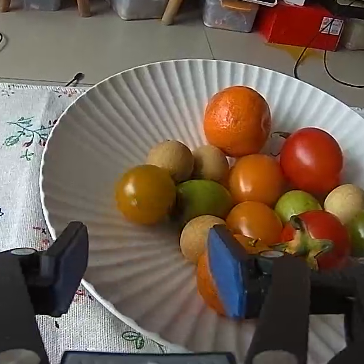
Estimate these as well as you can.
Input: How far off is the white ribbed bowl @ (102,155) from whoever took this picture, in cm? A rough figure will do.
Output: Roughly 23 cm.
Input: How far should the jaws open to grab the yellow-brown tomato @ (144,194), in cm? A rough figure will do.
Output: It measures about 3 cm.
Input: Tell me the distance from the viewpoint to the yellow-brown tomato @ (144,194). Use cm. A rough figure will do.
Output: About 20 cm.
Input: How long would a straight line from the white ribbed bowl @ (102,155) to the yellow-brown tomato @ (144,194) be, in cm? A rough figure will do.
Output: That's roughly 4 cm.
